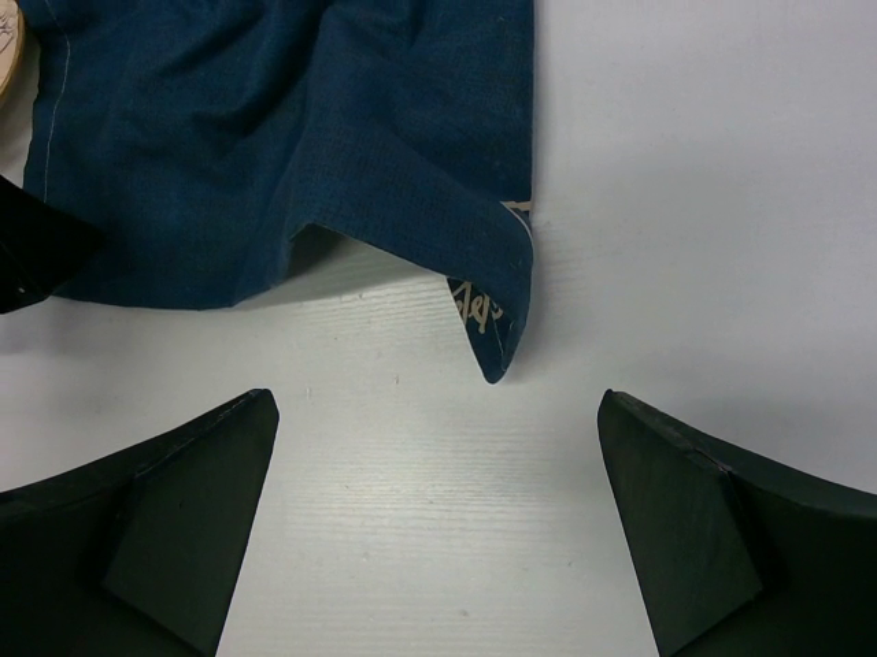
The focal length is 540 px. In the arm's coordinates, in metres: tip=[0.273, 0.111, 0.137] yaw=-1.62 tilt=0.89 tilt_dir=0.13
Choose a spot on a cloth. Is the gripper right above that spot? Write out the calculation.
Cloth: at (206, 129)
Where the gripper would land: (492, 372)
Gap right in the picture ≈ -0.164 m
Gap up in the picture ≈ 0.139 m
Picture right, in the arm's axes = (cos(yaw), sin(yaw)) = (cos(-1.62), sin(-1.62)) = (-0.049, -0.999)
Picture up, in the arm's axes = (-sin(yaw), cos(yaw)) = (0.999, -0.049)
Move = gap right * picture right + gap up * picture up = -0.164 * (-0.049, -0.999) + 0.139 * (0.999, -0.049) = (0.147, 0.157) m
New position = tip + move = (0.273, 0.111) + (0.147, 0.157) = (0.420, 0.268) m
Distance to move = sqrt(0.147^2 + 0.157^2) = 0.215 m
Lined up (within 0.02 m)? 0.215 >= 0.02, so no
